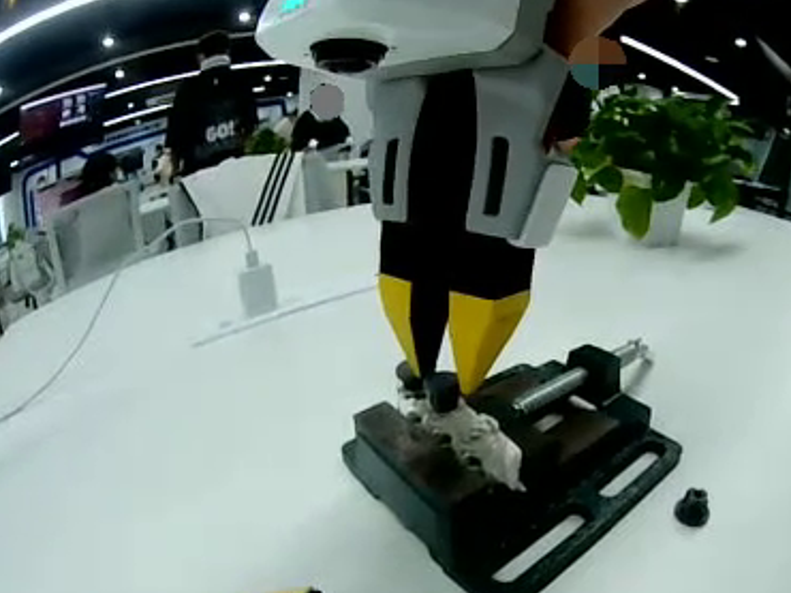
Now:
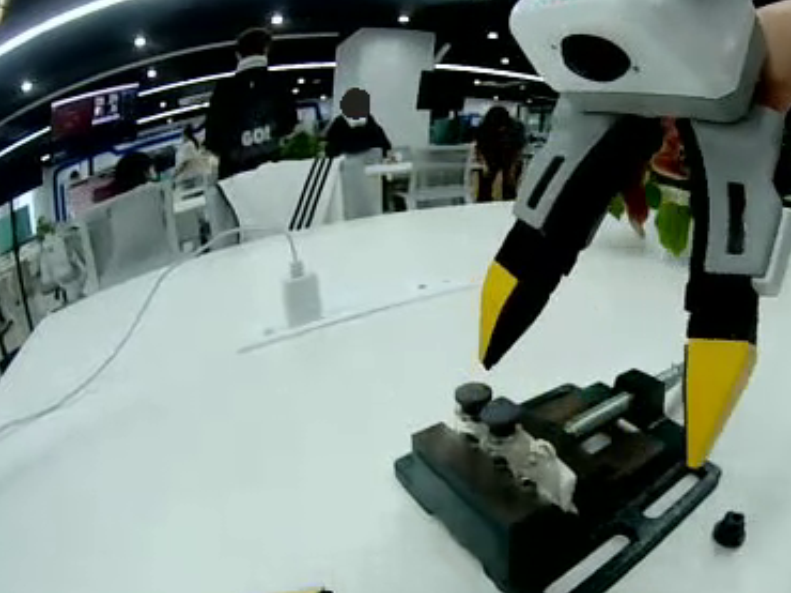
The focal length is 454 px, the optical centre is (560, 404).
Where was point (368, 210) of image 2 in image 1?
[331, 205]
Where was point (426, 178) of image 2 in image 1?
hidden
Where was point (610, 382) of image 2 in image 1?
[563, 358]
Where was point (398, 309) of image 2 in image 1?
[354, 297]
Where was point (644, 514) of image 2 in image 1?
[600, 493]
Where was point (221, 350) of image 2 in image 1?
[178, 344]
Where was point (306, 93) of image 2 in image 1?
[271, 91]
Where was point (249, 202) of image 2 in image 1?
[212, 200]
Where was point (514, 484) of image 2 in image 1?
[458, 462]
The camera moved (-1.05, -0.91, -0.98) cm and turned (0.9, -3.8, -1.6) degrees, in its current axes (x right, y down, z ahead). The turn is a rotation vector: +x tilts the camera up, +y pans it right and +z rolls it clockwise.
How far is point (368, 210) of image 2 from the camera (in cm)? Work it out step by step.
In image 1: (331, 205)
Lens distortion: too large to triangulate
Depth by eye ≈ 105.4 cm
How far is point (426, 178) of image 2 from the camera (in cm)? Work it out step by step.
In image 1: hidden, so can't triangulate
Depth by eye ≈ 292.0 cm
